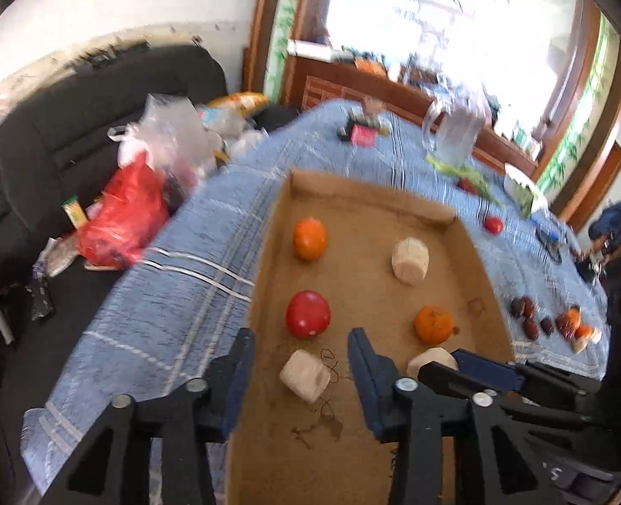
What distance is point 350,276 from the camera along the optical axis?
22.0 centimetres

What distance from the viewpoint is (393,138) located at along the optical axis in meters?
0.507

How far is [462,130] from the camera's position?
0.407 metres

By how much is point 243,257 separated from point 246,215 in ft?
0.168

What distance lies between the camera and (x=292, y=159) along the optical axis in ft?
1.065

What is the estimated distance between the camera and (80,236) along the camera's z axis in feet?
1.334

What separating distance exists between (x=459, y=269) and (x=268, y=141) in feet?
0.984

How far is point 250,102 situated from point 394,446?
4.089ft

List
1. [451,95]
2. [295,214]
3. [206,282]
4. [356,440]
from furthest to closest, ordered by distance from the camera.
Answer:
[451,95], [295,214], [206,282], [356,440]

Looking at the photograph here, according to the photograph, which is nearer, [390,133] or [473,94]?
[390,133]

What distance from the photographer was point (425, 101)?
83.2 centimetres

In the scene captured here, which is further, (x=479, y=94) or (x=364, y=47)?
(x=364, y=47)

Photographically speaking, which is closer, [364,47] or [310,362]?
[310,362]

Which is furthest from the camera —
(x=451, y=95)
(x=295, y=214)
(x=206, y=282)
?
(x=451, y=95)

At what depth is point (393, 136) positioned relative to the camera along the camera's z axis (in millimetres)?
518

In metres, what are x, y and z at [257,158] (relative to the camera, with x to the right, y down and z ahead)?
(-0.065, -0.119, 0.310)

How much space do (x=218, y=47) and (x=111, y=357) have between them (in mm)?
1566

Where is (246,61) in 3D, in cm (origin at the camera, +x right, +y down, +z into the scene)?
(-33.9, -105.2, 112.5)

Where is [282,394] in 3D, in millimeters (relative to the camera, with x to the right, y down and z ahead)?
(-17, 87, 143)

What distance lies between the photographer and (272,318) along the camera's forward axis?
0.585 feet

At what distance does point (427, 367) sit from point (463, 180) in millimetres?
398

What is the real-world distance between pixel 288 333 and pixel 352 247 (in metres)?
0.107

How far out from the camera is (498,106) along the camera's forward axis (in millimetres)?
745
